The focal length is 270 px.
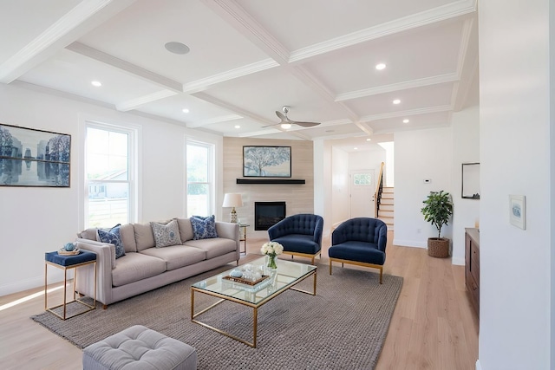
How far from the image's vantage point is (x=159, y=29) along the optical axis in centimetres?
240

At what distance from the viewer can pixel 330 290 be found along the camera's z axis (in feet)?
11.8

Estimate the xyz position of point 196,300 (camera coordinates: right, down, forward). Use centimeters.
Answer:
(-97, 138, 328)

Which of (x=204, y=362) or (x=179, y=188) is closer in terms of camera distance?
(x=204, y=362)

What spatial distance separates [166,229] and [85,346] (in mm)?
2097

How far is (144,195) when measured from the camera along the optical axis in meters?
5.02

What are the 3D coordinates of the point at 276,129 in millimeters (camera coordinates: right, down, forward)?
(-29, -1244, 6133)

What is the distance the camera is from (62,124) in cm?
394

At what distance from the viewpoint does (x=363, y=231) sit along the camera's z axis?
4.55 meters

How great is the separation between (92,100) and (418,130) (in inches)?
248

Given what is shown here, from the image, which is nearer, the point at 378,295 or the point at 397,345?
the point at 397,345

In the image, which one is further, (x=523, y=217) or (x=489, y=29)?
(x=489, y=29)

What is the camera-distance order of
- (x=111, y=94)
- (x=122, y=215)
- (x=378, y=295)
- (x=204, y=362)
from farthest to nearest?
(x=122, y=215) → (x=111, y=94) → (x=378, y=295) → (x=204, y=362)

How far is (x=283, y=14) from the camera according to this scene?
221 cm

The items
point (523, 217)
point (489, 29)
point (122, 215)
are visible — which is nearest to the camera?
point (523, 217)

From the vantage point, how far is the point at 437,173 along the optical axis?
5.91 m

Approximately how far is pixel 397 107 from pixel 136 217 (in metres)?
4.96

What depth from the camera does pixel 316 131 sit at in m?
6.43

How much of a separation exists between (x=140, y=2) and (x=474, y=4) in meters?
2.52

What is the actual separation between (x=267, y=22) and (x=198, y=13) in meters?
0.57

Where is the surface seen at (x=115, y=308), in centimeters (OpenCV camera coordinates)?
(-181, 138, 306)

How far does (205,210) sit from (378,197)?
6.43 metres

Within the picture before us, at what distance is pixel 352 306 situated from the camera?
10.3ft
